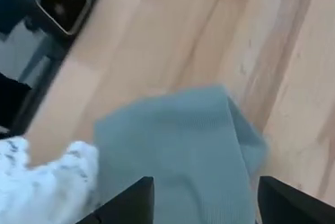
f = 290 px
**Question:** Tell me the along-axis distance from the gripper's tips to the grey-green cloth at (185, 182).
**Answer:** Around 6.0cm

